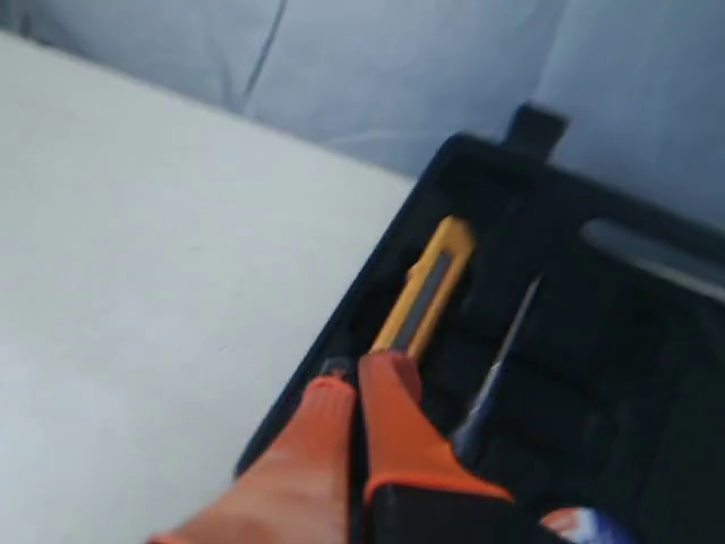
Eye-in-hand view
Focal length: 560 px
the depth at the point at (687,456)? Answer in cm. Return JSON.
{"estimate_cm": 24.2}

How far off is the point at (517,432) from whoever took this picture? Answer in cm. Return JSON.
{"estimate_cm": 24.9}

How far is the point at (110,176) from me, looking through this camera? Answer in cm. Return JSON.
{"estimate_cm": 35.9}

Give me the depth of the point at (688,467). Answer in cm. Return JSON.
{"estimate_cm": 23.9}

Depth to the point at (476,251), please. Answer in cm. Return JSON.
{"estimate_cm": 30.2}

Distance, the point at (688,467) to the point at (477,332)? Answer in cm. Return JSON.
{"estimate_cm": 10.3}

